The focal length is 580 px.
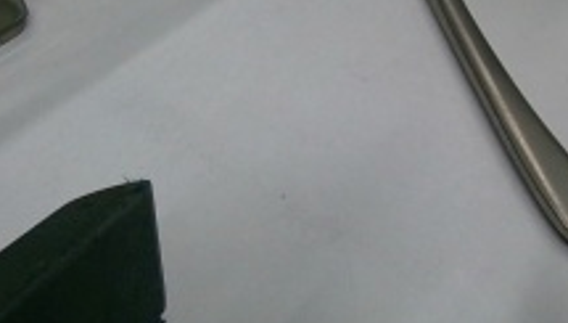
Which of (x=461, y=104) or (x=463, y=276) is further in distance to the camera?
(x=461, y=104)

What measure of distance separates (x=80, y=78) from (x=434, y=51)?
0.360 ft

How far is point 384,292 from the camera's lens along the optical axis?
13.4 cm

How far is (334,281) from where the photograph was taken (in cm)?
13.6

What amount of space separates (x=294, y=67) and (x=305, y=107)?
1.8 cm

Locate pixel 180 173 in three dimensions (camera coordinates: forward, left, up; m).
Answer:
(0.157, 0.026, -0.003)

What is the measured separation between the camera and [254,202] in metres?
0.15

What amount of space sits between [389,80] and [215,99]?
5.4 centimetres

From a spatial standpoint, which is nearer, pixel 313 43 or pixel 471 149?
pixel 471 149

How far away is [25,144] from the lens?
16.4 cm

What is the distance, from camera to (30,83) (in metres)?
0.18

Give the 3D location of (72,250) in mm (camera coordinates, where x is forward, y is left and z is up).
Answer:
(75, 25, -11)

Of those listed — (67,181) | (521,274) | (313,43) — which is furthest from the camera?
(313,43)

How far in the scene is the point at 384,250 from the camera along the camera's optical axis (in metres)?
0.14

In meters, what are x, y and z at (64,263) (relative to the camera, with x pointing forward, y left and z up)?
(0.073, 0.025, -0.012)

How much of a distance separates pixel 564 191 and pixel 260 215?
8.1cm

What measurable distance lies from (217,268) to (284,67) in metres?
0.07

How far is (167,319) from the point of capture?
13.2cm

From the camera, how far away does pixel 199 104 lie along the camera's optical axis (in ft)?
0.57

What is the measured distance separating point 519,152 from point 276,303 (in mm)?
79

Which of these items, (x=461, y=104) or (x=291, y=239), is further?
(x=461, y=104)

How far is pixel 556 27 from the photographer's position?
0.20 meters

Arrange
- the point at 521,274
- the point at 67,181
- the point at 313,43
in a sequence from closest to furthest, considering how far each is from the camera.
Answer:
the point at 521,274, the point at 67,181, the point at 313,43
